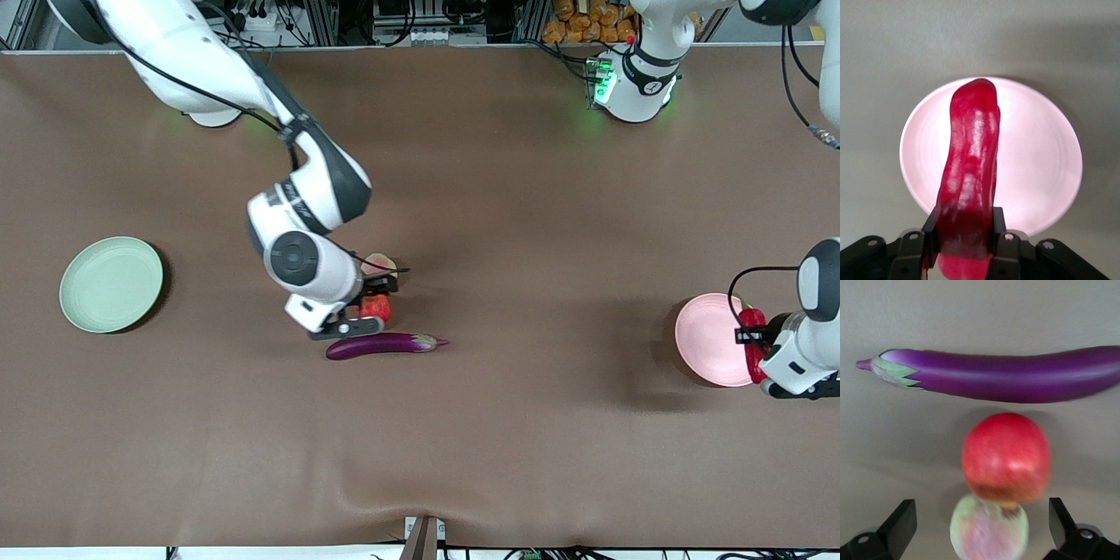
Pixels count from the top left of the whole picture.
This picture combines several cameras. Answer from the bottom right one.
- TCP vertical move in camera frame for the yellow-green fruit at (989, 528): Down.
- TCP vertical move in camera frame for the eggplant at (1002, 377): Up.
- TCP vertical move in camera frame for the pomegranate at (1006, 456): Up.
